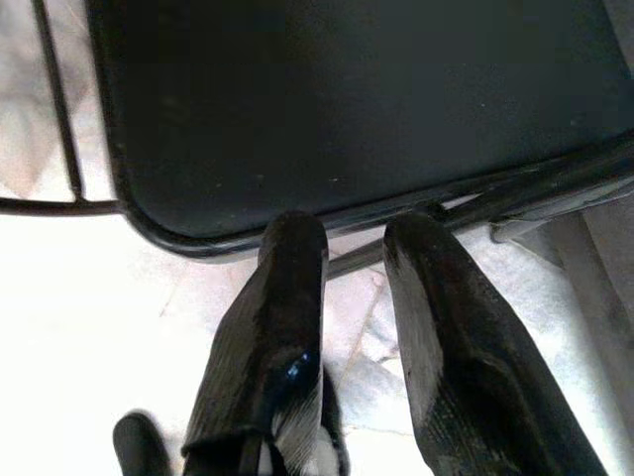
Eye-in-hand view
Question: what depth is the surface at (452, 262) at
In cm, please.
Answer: 7.2 cm

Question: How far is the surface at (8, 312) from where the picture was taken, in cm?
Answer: 67.8 cm

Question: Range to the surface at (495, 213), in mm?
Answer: 265 mm

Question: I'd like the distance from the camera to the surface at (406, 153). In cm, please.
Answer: 28.9 cm

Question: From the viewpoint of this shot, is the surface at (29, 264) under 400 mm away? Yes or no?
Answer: no

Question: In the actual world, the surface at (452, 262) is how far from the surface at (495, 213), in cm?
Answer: 21.6 cm

